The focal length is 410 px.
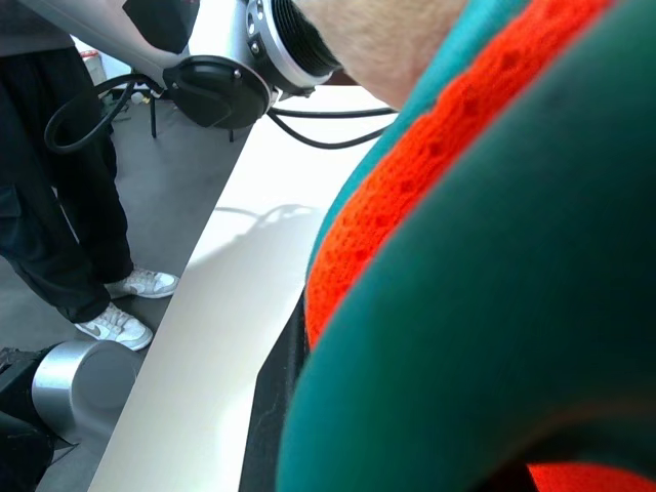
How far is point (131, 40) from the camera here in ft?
0.729

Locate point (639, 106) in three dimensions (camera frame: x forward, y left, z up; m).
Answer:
(0.048, -0.038, 0.017)

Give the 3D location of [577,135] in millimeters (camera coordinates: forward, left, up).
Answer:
(50, -32, 14)

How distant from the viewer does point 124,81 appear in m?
0.273

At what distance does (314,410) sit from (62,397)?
318 millimetres

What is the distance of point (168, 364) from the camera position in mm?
276

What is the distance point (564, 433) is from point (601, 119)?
0.158 ft

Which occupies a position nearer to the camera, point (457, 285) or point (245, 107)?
point (457, 285)

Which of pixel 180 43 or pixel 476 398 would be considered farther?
pixel 180 43

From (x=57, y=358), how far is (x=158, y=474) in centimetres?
15.1

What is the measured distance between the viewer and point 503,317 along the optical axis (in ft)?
0.173

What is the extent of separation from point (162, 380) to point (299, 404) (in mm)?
241

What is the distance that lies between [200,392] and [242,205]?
0.195m

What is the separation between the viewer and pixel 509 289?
0.171ft

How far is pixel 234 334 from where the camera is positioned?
283mm

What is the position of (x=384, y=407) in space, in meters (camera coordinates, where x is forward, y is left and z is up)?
(0.055, -0.008, -0.022)

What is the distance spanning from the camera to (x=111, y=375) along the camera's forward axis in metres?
0.332

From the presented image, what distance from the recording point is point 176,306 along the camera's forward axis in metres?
0.305

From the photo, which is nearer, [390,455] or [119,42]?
[390,455]

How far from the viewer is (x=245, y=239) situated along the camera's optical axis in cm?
36.1

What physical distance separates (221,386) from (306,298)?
8.45 inches
